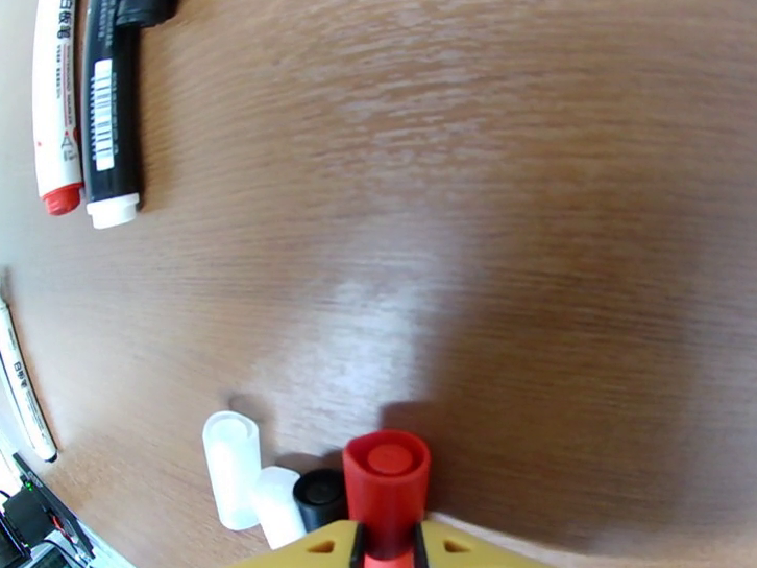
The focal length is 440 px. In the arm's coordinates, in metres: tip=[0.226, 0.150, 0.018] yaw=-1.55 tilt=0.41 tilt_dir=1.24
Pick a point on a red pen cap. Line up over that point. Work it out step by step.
Red pen cap: at (386, 481)
Where the gripper would land: (409, 530)
Gap right in the image ~ -0.003 m
Gap up in the image ~ 0.018 m
Image right, in the arm's axes = (cos(yaw), sin(yaw)) = (cos(-1.55), sin(-1.55)) = (0.021, -1.000)
Image up, in the arm's axes = (-sin(yaw), cos(yaw)) = (1.000, 0.021)
Move = gap right * image right + gap up * image up = -0.003 * (0.021, -1.000) + 0.018 * (1.000, 0.021) = (0.018, 0.003) m
Target = tip + move = (0.226, 0.150) + (0.018, 0.003) = (0.244, 0.153) m
Length of the move = sqrt(0.018**2 + 0.003**2) = 0.018 m
Already lined up (within 0.02 m)? 0.018 < 0.02, so yes
